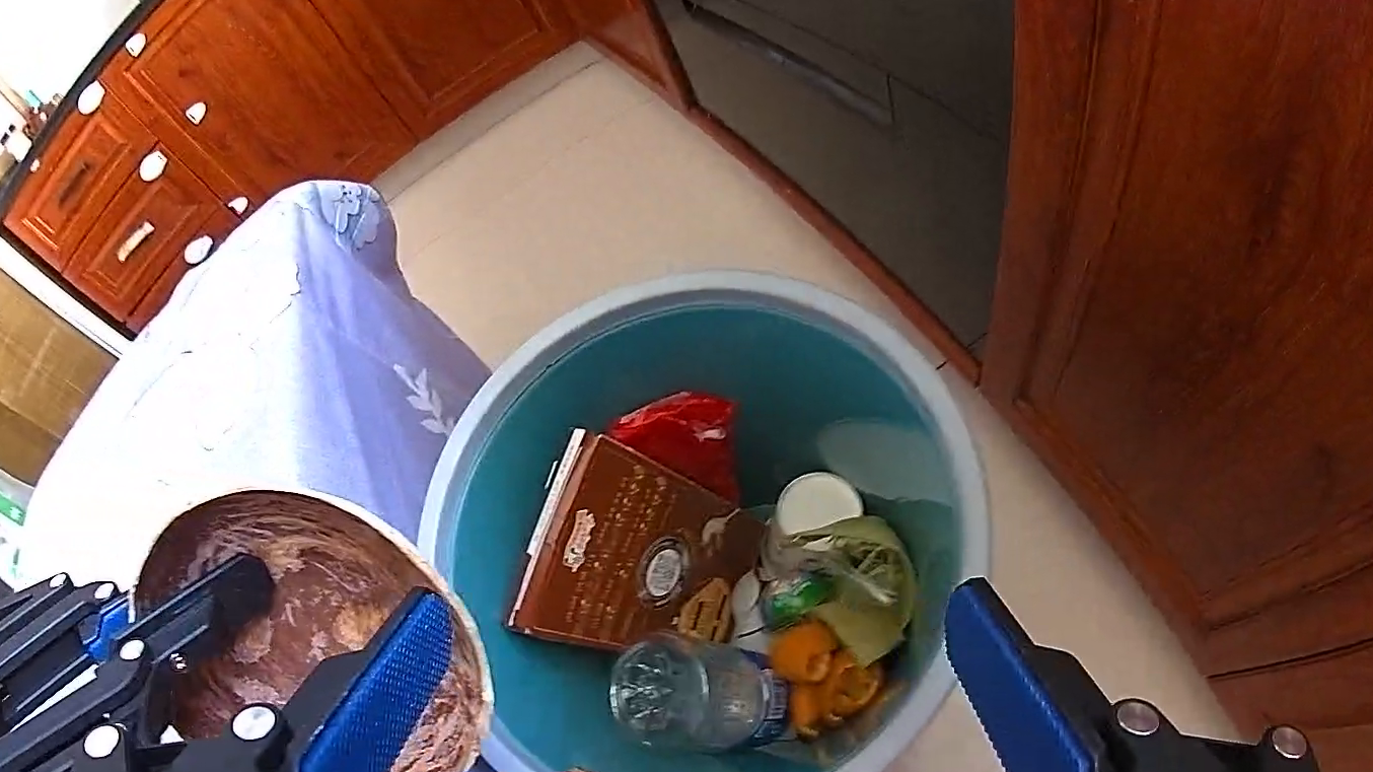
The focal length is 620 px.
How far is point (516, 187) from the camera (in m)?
1.075
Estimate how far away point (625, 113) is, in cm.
107.6
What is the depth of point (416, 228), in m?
1.119
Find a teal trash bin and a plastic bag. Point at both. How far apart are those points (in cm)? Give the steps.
Teal trash bin: pixel (828, 390), depth: about 29.9 cm
Plastic bag: pixel (682, 430), depth: about 32.6 cm
Gap in the image plane: about 7.4 cm
Depth gap = 32.6 - 29.9 = 2.7 cm
Distance = sqrt(gap in the image plane^2 + depth gap^2) = sqrt(7.4^2 + 2.7^2) = 7.9 cm
